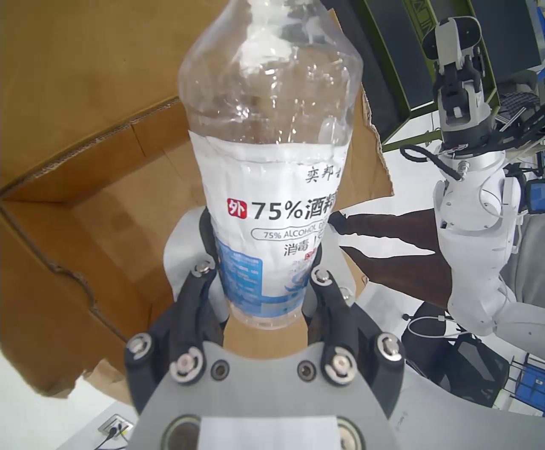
**Question:** What depth would a depth sensor at the camera report for pixel 81,374?
**Answer:** 5.4 inches.

**Question:** What depth would a depth sensor at the camera report for pixel 207,353?
**Answer:** 2.5 inches.

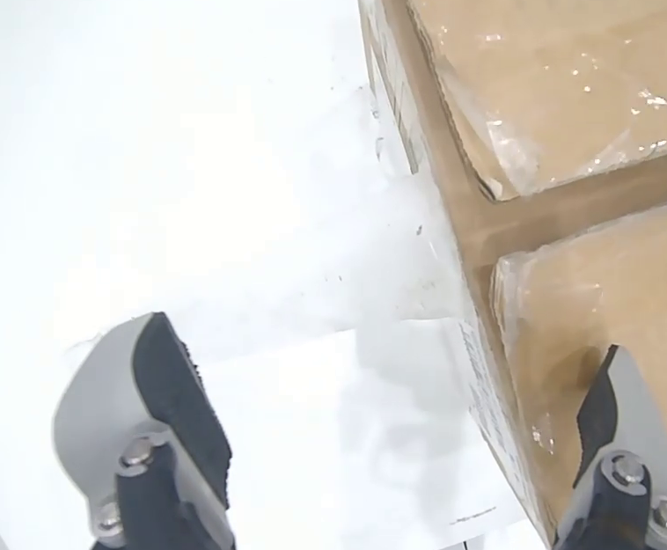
**Question:** What depth would a depth sensor at the camera report for pixel 388,481?
**Answer:** 11.6 inches.

**Question:** What depth would a depth sensor at the camera report for pixel 66,479?
**Answer:** 12.7 inches.

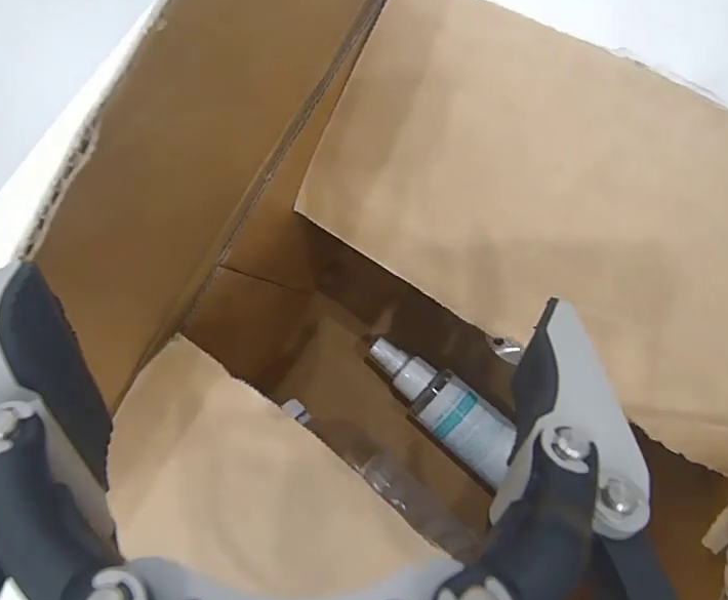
**Question:** What depth would a depth sensor at the camera report for pixel 479,428?
**Answer:** 12.1 inches.

**Question:** What depth would a depth sensor at the camera report for pixel 58,393?
**Answer:** 3.5 inches.

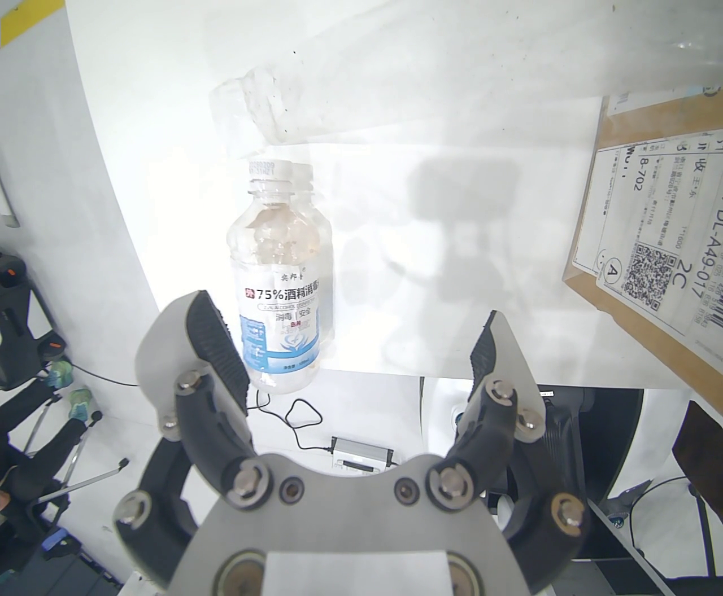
**Question:** What depth would a depth sensor at the camera report for pixel 434,60?
**Answer:** 6.3 inches.

**Question:** What depth would a depth sensor at the camera report for pixel 395,286?
**Answer:** 9.1 inches.

